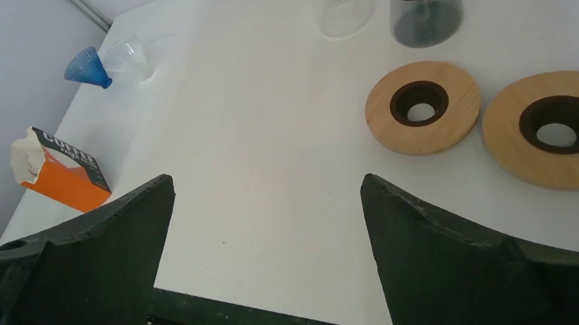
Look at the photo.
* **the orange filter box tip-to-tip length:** 190 millimetres
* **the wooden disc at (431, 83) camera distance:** 374 millimetres
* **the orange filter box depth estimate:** 514 millimetres
